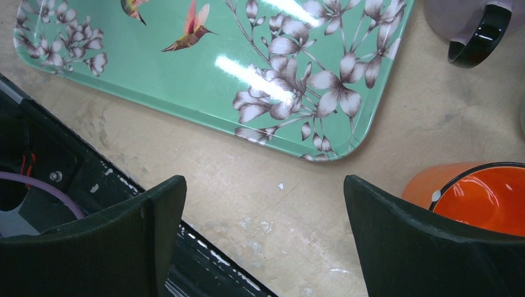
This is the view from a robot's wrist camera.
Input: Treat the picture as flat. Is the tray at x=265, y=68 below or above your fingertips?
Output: Above
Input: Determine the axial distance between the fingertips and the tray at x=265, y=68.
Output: Approximately 15.7 centimeters
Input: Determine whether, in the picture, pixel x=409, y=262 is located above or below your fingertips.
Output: Below
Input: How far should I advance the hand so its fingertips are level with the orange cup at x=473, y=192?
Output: Approximately 3.5 centimeters
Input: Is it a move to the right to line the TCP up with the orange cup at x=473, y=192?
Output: Yes
